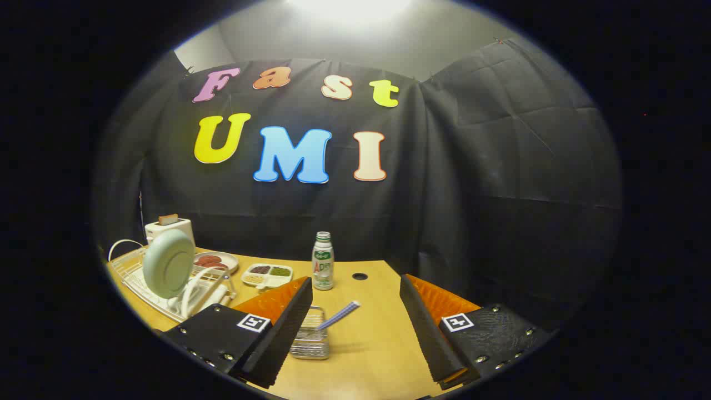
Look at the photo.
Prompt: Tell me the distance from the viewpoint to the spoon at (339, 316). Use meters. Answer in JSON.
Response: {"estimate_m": 0.198}

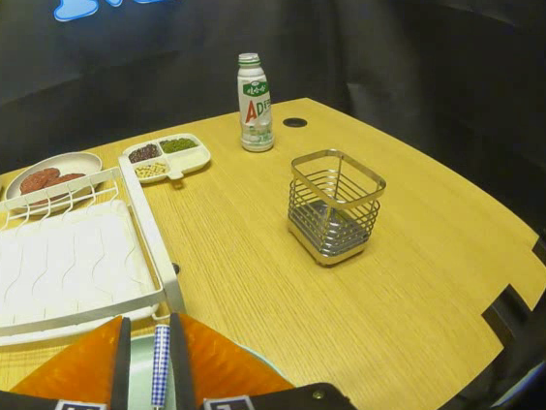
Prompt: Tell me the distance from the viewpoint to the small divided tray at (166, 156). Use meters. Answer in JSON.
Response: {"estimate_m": 0.540}

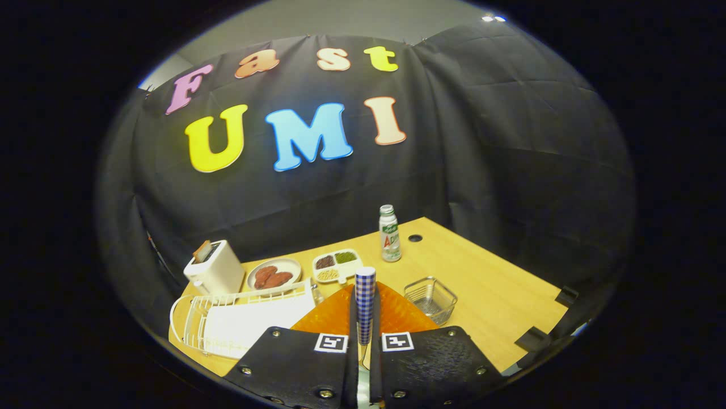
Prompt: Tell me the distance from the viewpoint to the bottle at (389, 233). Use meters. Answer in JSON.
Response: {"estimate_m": 0.511}

